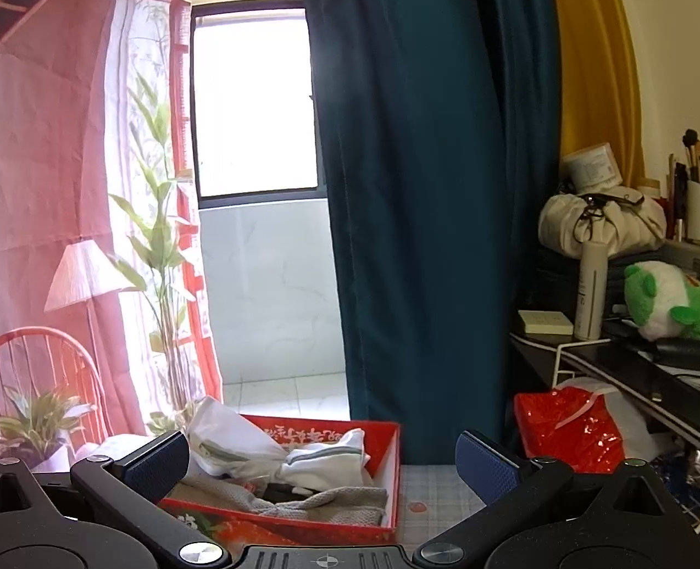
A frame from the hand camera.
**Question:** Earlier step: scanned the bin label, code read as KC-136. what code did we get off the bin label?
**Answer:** The bin label code was KC-136.

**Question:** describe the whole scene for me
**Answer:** Two black gripper fingers frame the bottom of the view, with an open red box holding white and grey fabric items between them. Behind it are a bright window, a dark teal curtain and a pink curtain printed with plants, a lamp and a chair. On the right, a dark shelf unit holds a white bag, a pale bottle and a green and white plush toy.

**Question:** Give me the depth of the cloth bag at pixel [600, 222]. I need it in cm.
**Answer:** 57.8

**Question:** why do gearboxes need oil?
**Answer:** Oil reduces friction and wear between the gear teeth and helps carry heat away.

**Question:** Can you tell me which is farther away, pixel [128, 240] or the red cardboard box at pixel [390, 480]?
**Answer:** pixel [128, 240]

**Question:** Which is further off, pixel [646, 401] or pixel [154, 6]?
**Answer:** pixel [154, 6]

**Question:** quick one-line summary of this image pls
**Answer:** A gripper camera looks at an open red box of folded fabric items in a room with curtains, a window and a cluttered shelf on the right.

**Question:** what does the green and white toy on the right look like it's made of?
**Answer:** Soft plush fabric

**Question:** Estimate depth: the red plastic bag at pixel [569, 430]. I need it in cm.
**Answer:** 44.4

